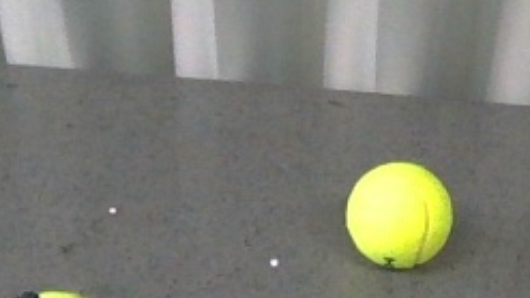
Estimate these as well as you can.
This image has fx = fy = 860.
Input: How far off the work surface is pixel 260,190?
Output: about 0.0 cm
